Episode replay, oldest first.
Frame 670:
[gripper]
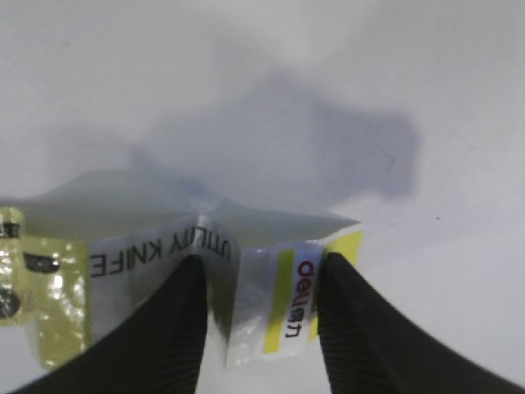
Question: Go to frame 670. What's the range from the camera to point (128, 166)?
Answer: 0.115 metres.

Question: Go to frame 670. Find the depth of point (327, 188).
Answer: 0.128 metres.

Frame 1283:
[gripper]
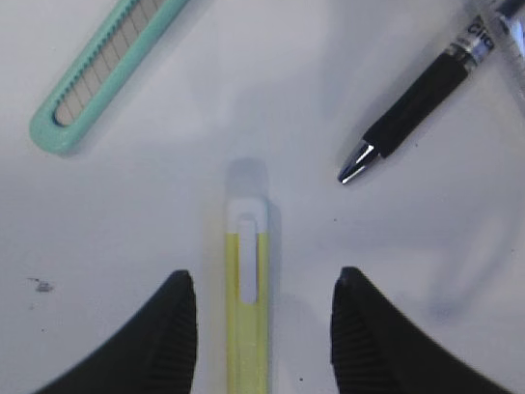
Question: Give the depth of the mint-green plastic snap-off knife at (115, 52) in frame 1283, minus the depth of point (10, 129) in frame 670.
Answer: 0.044 metres.

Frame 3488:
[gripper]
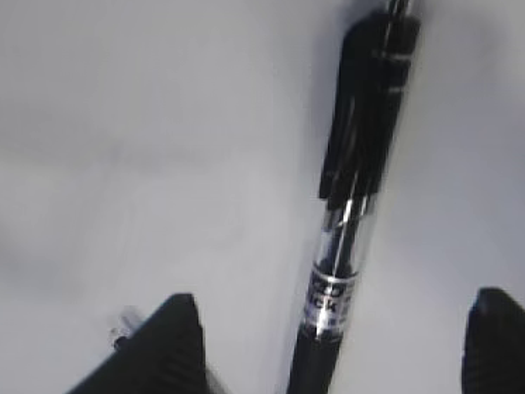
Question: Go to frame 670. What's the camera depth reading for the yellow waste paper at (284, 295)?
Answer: 0.112 metres.

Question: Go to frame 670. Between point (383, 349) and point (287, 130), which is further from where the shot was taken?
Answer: Point (287, 130).

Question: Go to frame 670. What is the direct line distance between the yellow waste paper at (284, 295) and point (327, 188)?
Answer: 0.036 metres.

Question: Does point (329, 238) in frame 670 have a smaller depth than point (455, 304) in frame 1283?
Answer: Yes.

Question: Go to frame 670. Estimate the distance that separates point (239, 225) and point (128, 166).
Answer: 0.036 metres.

